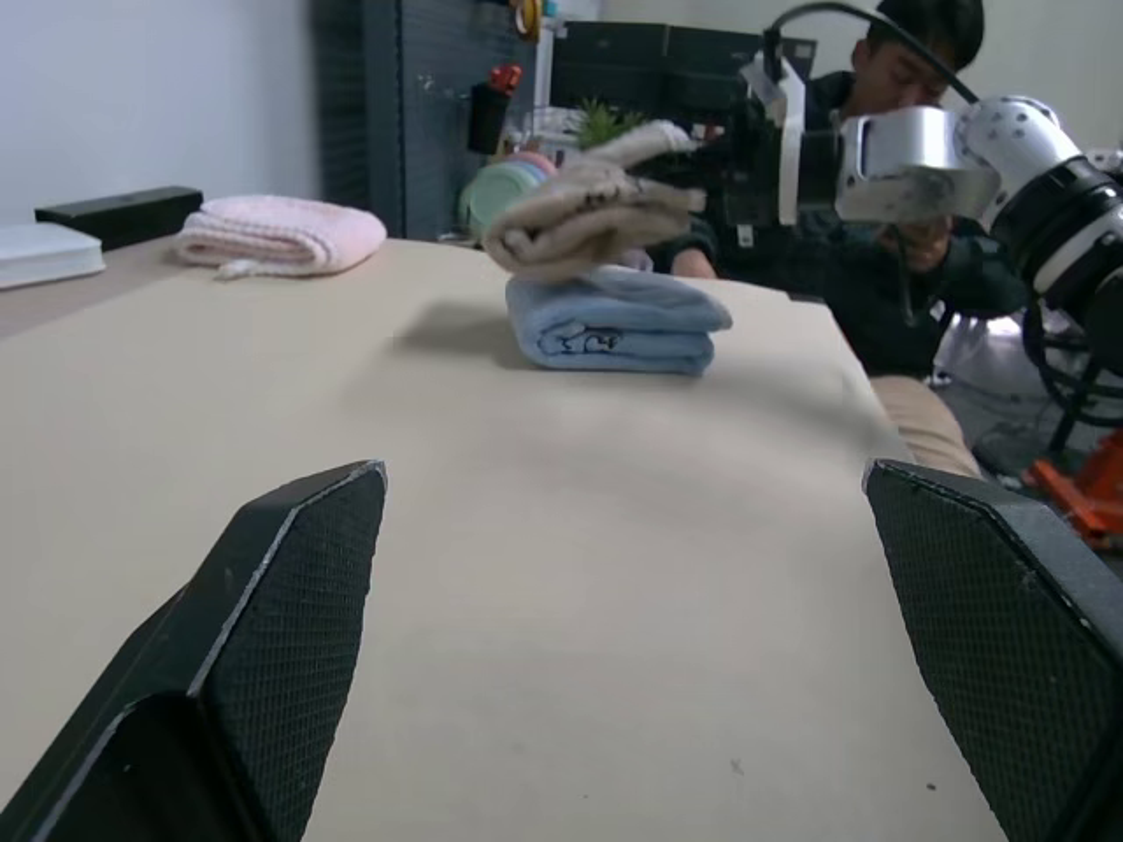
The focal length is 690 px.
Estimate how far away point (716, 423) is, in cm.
42.8
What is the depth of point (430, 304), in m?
0.590
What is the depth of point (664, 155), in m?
0.441
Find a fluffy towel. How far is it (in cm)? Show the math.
Position in the image: (248, 235)
Edge pixels: (176, 239), (384, 234)
Size in the image = √((384 - 176)² + (239 - 234)²) = 208 px
Real size ≈ 19.2 cm
Distance from the camera = focal length · real size / size in the image = 690 · 19.2 / 208 = 63.7 cm
